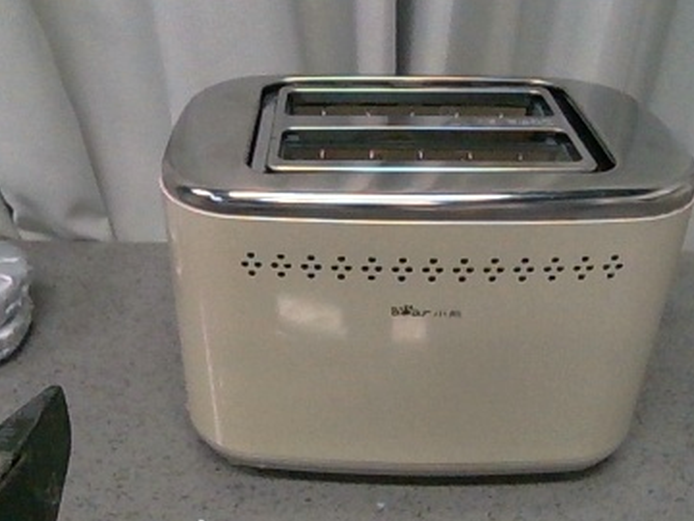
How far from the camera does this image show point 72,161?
22.96 inches

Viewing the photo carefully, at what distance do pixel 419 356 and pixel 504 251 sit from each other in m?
0.067

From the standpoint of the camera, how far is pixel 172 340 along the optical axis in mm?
518

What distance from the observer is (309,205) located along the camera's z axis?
317 millimetres

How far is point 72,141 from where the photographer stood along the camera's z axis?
1.898 feet

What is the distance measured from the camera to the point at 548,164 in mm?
344

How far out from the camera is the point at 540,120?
39.6cm

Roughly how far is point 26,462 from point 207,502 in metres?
0.339

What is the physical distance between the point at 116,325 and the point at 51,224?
5.11 inches

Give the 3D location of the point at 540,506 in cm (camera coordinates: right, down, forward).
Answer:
(10.1, 12.9, 41.2)

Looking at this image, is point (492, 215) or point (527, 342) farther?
point (527, 342)

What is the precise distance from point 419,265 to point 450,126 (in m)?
0.086

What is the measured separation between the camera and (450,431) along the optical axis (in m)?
0.392

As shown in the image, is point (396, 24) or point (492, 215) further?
point (396, 24)

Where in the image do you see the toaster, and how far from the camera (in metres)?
(427, 286), 0.340 metres

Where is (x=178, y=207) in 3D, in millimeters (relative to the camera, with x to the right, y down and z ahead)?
(-74, -23, 332)

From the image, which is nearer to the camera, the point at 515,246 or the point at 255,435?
the point at 515,246

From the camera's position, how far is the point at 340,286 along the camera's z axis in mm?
340
